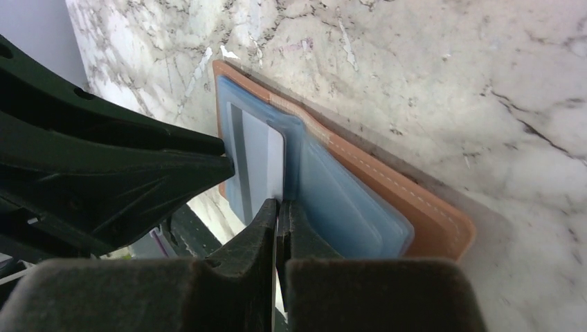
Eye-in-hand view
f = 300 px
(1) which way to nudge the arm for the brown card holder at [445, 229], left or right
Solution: right
